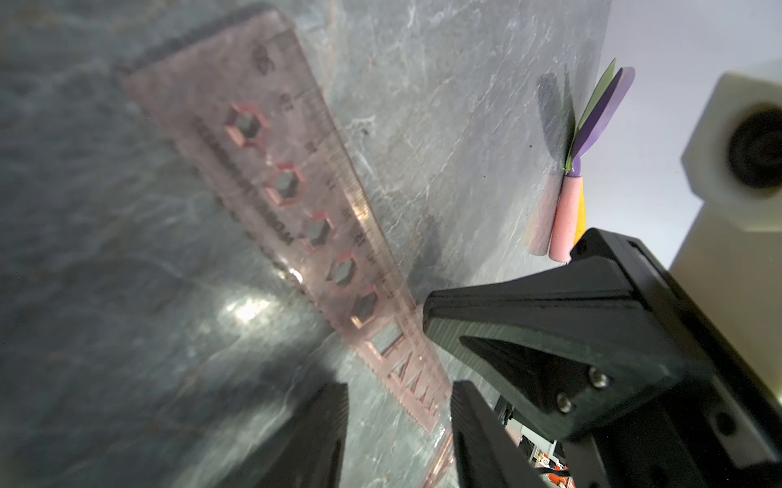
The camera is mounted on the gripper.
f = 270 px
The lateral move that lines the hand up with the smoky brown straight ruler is 0.031 m left.
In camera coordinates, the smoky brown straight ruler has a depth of 0.051 m.
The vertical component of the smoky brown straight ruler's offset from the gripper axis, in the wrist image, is 0.088 m up.
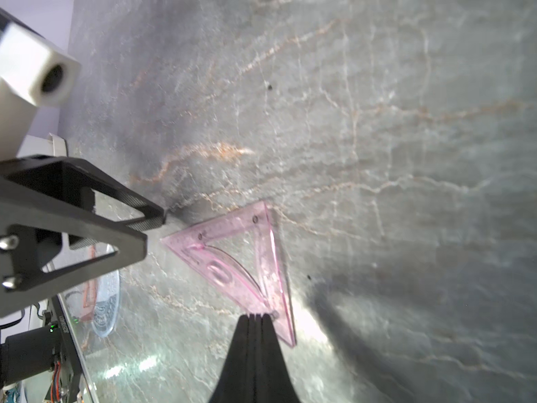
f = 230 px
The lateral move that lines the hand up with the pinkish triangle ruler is 0.007 m right.
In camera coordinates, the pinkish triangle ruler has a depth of 0.126 m.
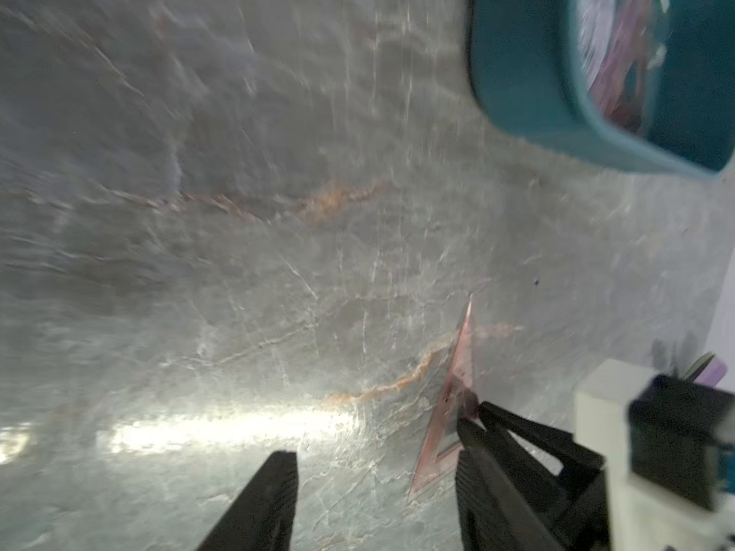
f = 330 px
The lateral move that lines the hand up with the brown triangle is 0.061 m right.
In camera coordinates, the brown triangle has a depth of 0.234 m.
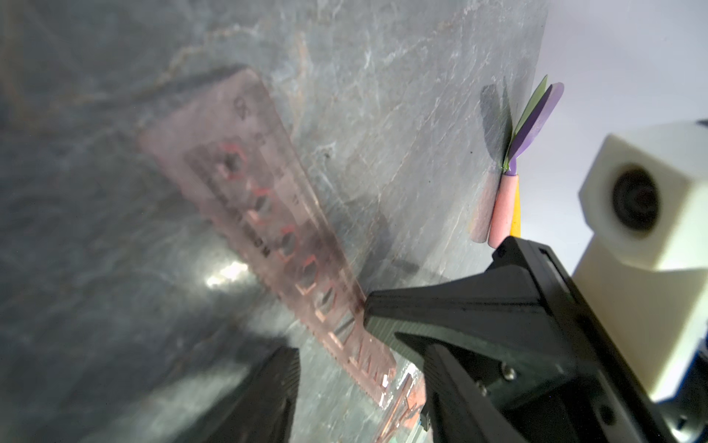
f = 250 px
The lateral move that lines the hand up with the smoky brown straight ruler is 0.032 m left.
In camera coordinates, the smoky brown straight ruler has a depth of 0.060 m.
